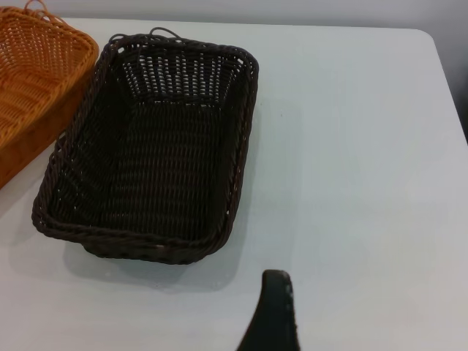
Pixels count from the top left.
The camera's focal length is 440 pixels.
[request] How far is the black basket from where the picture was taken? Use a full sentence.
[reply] Along the camera's viewing axis, the black basket is 596 millimetres out.
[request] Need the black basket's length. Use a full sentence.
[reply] The longest visible dimension of the black basket is 297 millimetres.
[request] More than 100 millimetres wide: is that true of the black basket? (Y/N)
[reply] Y.
